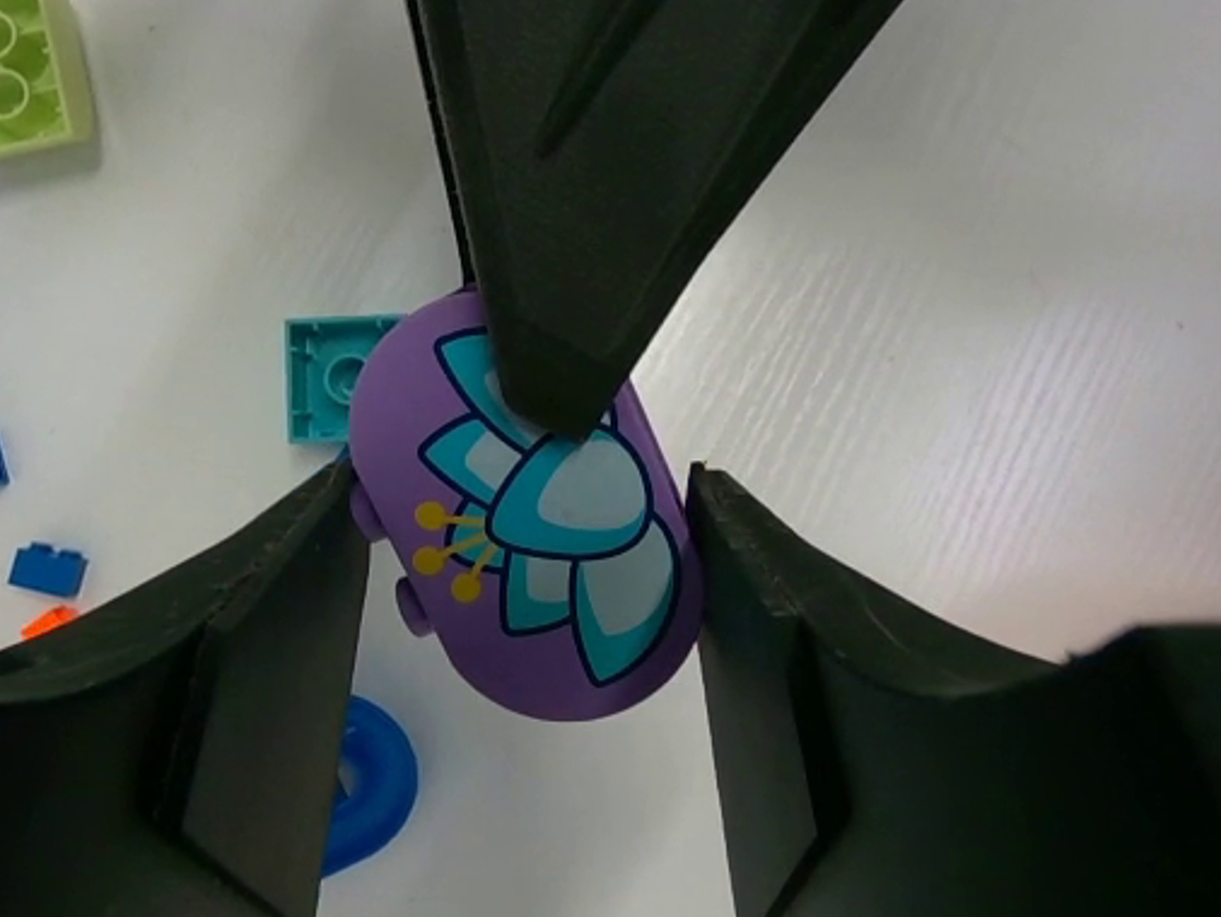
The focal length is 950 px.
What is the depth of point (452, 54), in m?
0.105
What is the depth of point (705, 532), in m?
0.128
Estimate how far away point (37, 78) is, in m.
0.250
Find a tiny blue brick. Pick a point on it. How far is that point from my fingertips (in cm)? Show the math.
Where the fingertips would meet: pixel (528, 493), depth ~ 14.9 cm
Tiny blue brick: pixel (44, 568), depth ~ 24.6 cm
Forward = object depth - fingertip depth = 24.6 - 14.9 = 9.7 cm
Right of the fingertips ~ -13.1 cm
Down from the fingertips ~ 3.2 cm
Straight-line distance = sqrt(forward**2 + right**2 + down**2) = sqrt(9.7**2 + (-13.1)**2 + 3.2**2) = 16.6 cm
